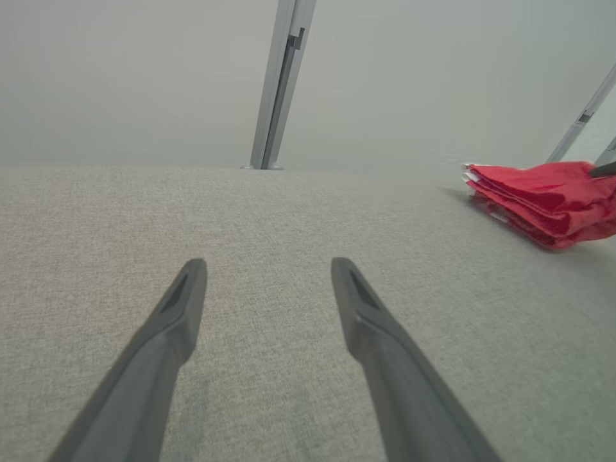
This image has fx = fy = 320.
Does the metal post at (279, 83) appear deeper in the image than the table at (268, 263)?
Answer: yes
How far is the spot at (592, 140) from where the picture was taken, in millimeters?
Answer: 1019 mm
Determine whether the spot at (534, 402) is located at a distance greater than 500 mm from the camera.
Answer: no
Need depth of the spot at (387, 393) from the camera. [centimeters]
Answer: 6.6 cm
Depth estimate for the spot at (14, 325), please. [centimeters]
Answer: 13.5 cm
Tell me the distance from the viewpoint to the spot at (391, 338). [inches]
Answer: 2.9 in
